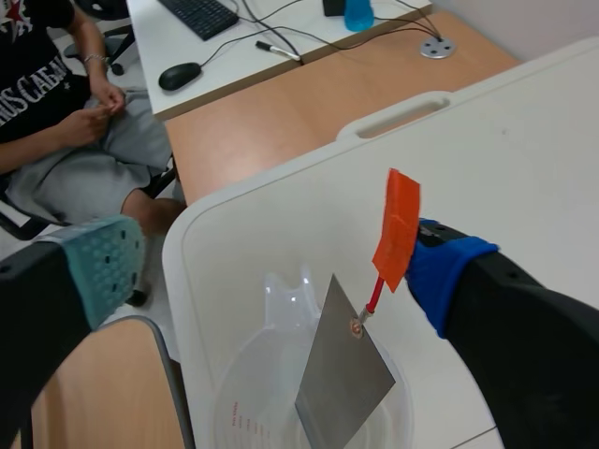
Prompt: Of the surface at (x=114, y=139) and the surface at (x=187, y=237), is the latter farther from the camera?
Response: nope

Prompt: Tell me the distance from the viewpoint to the surface at (x=45, y=162). Tell me briefly.
Response: It's 93.7 cm away.

Prompt: Compare the depth of the surface at (x=242, y=262) and the surface at (x=59, y=126); which is closer to the camera? Tell me briefly.
Response: That would be the surface at (x=242, y=262).

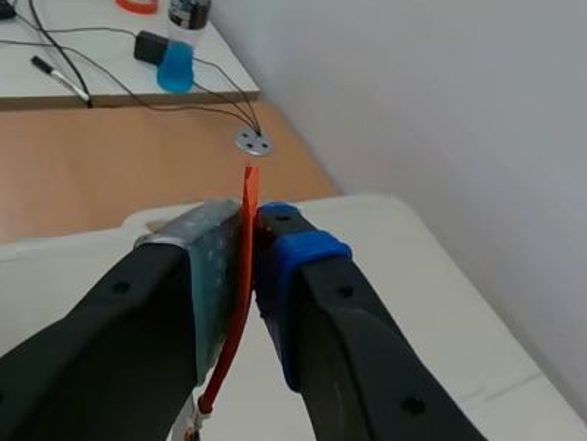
Prompt: Of the surface at (x=199, y=125) and the surface at (x=316, y=356), is the latter farther from the camera?
Response: nope

Prompt: Tell me the distance from the viewpoint to the surface at (x=436, y=270). Tell me briefly.
Response: It's 62.4 cm away.

Prompt: Compare the depth of the surface at (x=530, y=188) and the surface at (x=311, y=100); which is closer to the camera? Tell me briefly.
Response: That would be the surface at (x=530, y=188).

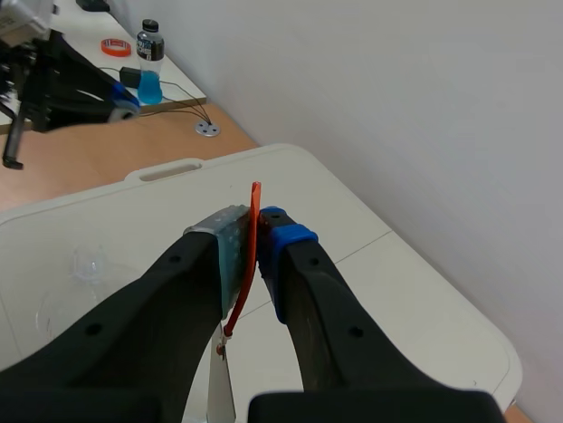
Prompt: Of the surface at (x=72, y=101) and the surface at (x=523, y=217), is the latter farther from the camera?
Response: yep

Prompt: Tell me the distance from the viewpoint to the surface at (x=24, y=285). Tell me briefly.
Response: It's 38.6 cm away.

Prompt: Compare the depth of the surface at (x=145, y=319) and the surface at (x=481, y=162); which is closer to the camera? Tell me briefly.
Response: That would be the surface at (x=145, y=319).

